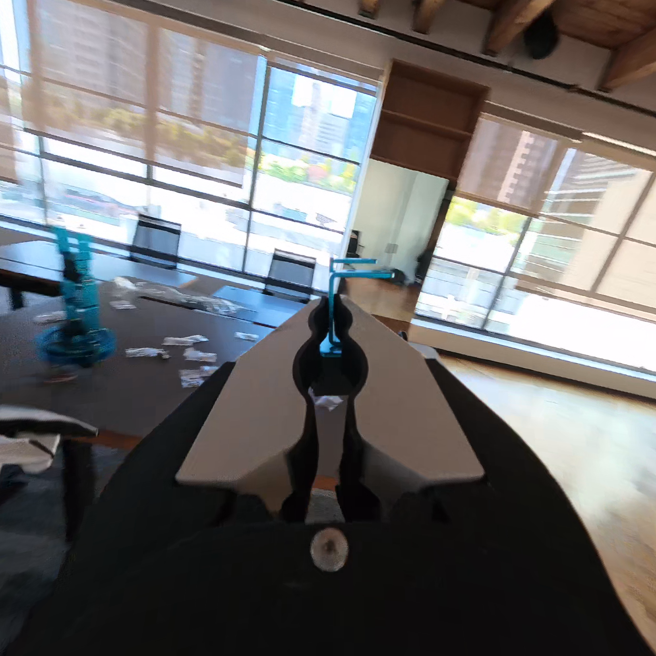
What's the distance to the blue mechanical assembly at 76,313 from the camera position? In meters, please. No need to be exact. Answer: ~0.64 m
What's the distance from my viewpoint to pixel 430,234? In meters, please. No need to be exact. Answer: ~3.37 m
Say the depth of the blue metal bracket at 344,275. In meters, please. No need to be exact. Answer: ~0.14 m
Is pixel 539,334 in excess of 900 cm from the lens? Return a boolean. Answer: False
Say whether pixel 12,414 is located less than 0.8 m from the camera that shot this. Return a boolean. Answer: True
